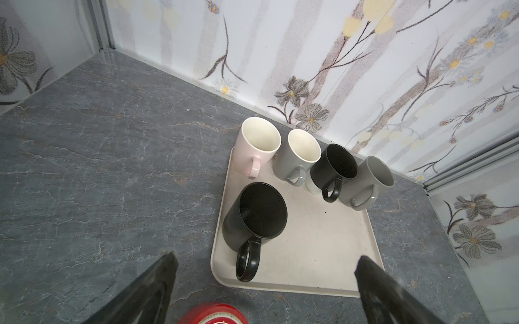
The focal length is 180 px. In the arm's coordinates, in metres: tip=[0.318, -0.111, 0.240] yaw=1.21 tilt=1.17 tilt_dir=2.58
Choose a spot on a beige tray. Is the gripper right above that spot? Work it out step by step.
Beige tray: at (323, 252)
Going straight down, the gripper lands at: (197, 292)
Error right in the image ≈ 0.231 m
Error up in the image ≈ 0.067 m
Image right, in the arm's axes = (cos(yaw), sin(yaw)) = (cos(1.21), sin(1.21)) = (0.353, 0.936)
Image up, in the arm's axes = (-sin(yaw), cos(yaw)) = (-0.936, 0.353)
Move = error right × image right + error up × image up = 0.231 × (0.353, 0.936) + 0.067 × (-0.936, 0.353) = (0.019, 0.240) m
Target = tip + move = (0.318, -0.111) + (0.019, 0.240) = (0.337, 0.129) m
Length of the move = √(0.019² + 0.240²) = 0.241 m
Lined up (within 0.02 m)? 0.241 ≥ 0.02, so no
